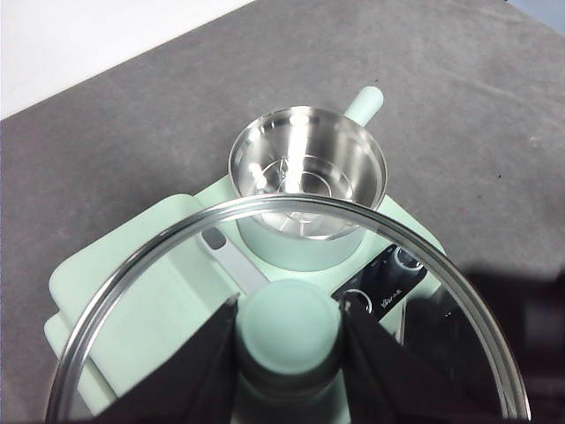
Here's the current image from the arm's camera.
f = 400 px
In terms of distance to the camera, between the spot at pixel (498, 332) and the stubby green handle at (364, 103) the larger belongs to the stubby green handle at (364, 103).
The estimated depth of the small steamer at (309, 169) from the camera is 44 centimeters.
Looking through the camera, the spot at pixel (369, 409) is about 9 centimeters away.
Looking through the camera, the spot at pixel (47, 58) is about 56 centimeters away.
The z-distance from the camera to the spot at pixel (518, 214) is 55 centimeters.
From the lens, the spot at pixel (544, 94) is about 66 centimeters away.
